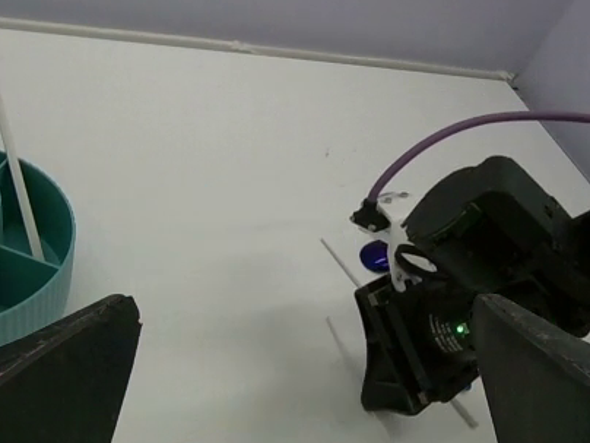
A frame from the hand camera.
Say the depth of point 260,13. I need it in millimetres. 790 millimetres.
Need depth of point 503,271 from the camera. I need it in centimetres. 31.9 centimetres.
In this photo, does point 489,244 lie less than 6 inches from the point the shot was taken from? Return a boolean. False
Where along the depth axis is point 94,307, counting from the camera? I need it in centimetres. 13.4 centimetres.
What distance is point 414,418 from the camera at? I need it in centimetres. 48.4 centimetres.
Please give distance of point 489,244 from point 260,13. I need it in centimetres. 58.1 centimetres.
